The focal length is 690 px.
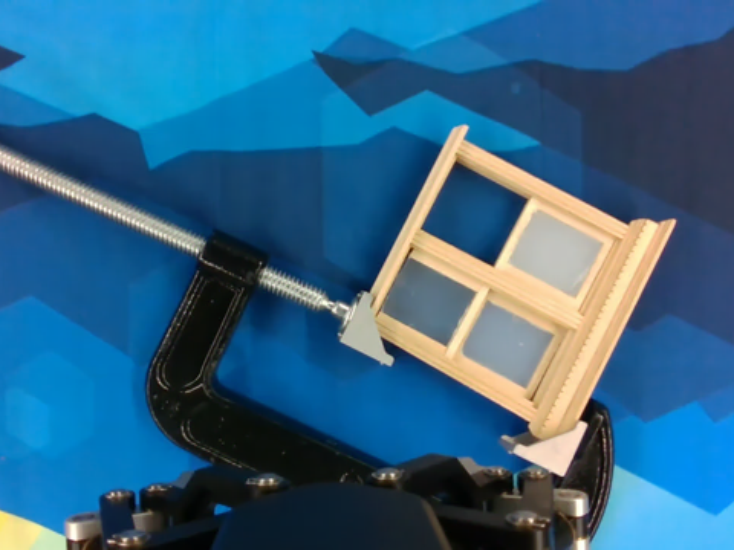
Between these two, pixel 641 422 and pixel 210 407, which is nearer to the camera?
pixel 210 407

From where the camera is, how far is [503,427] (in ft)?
1.493

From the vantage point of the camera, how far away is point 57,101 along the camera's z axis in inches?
17.16

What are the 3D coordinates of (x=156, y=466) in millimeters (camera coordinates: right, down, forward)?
(-136, 124, 441)

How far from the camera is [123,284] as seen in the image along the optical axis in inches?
17.27

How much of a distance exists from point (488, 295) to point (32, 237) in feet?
0.966

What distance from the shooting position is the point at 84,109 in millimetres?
437

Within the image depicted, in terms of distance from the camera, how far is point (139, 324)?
439 mm

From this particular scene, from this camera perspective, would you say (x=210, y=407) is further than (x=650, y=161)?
No

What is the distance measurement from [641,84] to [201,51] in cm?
28.5

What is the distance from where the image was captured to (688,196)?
1.516 feet

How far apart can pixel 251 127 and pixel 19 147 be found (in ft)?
0.488

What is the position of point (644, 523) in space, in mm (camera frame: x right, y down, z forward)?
(182, 163, 462)

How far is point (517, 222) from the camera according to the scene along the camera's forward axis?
448 mm

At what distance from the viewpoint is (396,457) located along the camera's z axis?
1.479ft

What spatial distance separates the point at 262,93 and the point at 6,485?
0.301 m

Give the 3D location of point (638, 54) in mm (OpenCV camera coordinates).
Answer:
(175, -143, 459)

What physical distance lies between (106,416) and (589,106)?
1.218 ft

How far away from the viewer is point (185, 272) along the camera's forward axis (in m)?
0.441

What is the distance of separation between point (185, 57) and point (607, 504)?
0.400m
